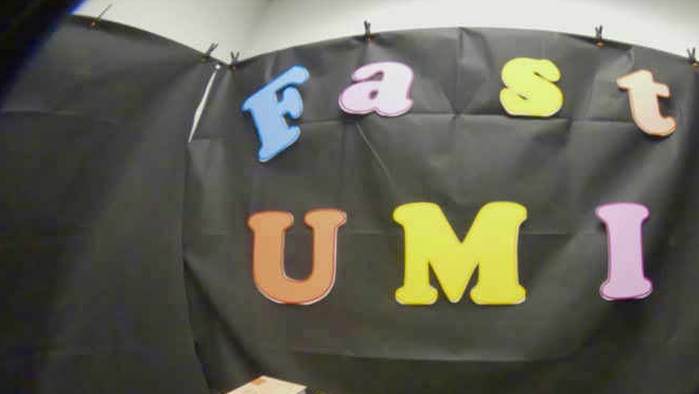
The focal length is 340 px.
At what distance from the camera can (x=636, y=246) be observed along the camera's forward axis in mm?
617

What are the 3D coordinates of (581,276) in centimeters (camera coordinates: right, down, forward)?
(55.0, 20.5, 66.0)

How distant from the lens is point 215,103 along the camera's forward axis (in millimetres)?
1218

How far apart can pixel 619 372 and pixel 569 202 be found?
0.546m

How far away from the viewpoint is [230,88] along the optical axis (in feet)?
4.043

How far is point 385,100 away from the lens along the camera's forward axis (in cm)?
97.5

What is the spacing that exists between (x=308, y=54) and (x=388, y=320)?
3.426 ft

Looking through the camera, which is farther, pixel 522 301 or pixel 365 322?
pixel 365 322

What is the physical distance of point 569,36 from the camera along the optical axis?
83.6 cm

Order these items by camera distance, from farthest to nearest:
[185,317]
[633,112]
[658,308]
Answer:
[185,317] > [633,112] > [658,308]

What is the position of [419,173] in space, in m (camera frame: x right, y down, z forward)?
(0.178, -0.070, 0.882)

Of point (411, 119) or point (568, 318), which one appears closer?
point (568, 318)

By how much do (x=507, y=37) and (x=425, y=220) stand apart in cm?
72.3

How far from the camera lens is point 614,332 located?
0.588 metres

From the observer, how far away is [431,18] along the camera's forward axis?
103.1cm

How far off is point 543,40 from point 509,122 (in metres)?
0.393

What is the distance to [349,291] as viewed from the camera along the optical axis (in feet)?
2.865

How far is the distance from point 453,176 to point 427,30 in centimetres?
61.0

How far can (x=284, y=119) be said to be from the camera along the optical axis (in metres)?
1.104

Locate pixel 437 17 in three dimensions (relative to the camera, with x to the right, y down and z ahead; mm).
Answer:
(220, -740, 1024)

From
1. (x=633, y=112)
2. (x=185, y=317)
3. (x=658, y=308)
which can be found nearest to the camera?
(x=658, y=308)

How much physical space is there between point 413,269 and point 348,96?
625mm

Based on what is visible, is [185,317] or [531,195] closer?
[531,195]
